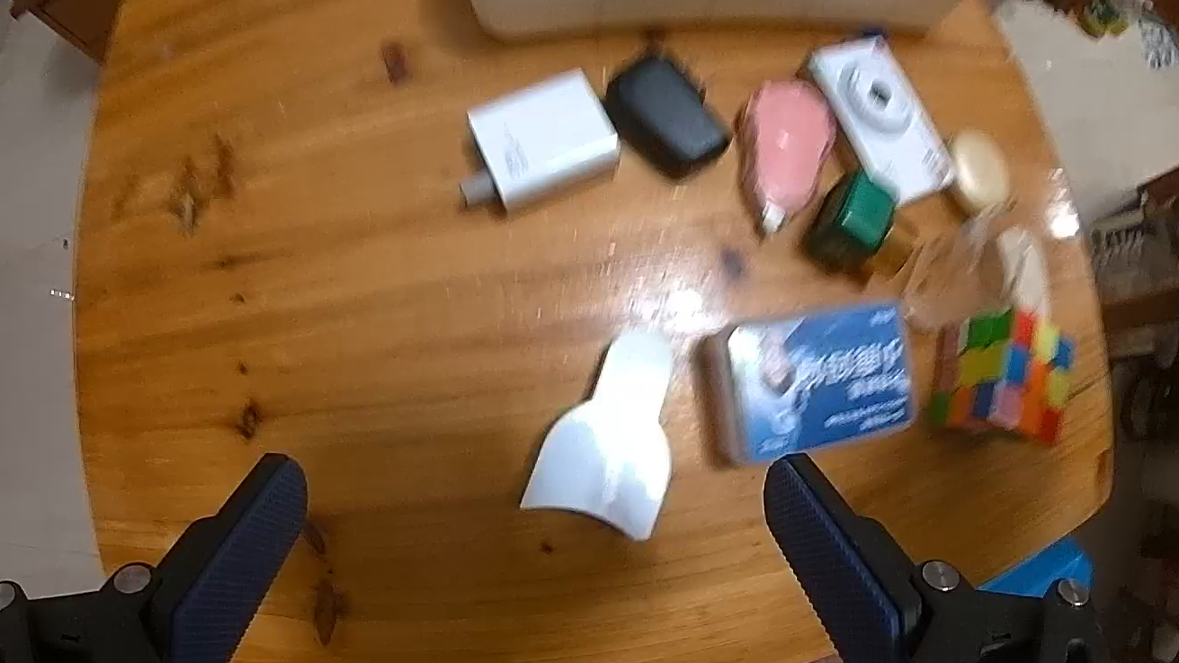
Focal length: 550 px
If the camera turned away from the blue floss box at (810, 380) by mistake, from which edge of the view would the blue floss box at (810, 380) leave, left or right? right
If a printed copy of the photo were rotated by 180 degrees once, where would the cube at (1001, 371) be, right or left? left
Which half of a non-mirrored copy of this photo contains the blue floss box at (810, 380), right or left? right
